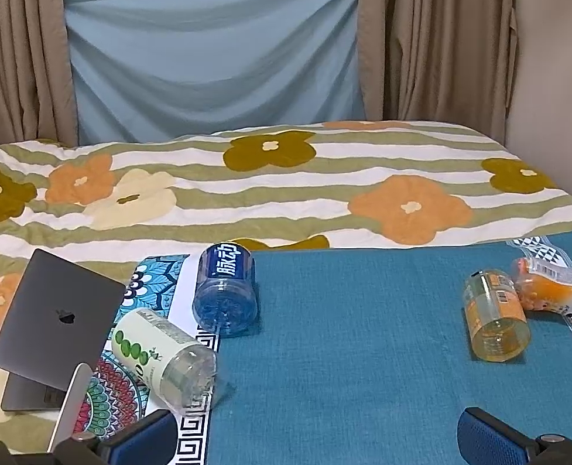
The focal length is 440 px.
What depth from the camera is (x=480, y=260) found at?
52.6cm

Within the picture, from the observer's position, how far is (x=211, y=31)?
152.6 cm

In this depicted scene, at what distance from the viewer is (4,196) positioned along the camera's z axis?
1111 mm

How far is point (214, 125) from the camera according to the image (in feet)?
5.664

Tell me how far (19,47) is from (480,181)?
158.6 centimetres

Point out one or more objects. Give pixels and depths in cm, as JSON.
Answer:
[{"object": "green-dotted cup", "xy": [163, 361], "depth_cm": 34.5}, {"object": "grey laptop", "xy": [60, 317], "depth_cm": 67.5}, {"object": "blue cup", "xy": [225, 291], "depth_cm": 42.3}, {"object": "flowered bedspread", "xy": [268, 183], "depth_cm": 111.9}]

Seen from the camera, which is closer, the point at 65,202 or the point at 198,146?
the point at 65,202

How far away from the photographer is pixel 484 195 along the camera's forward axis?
3.368 feet

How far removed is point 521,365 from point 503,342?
0.136 ft

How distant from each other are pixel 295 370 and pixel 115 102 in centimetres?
155.5

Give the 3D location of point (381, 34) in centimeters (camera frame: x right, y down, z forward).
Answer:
(32.7, -73.5, 145.1)

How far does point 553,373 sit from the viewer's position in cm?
36.4

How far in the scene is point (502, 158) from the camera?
1230mm

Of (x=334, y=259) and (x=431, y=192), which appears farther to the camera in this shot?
(x=431, y=192)

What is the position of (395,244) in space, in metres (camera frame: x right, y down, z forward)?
(0.225, 0.022, 0.885)

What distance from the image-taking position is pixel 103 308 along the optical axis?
0.756m

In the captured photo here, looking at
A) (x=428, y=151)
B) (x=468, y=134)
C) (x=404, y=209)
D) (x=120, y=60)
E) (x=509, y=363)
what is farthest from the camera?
(x=120, y=60)

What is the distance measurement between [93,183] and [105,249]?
0.371 metres
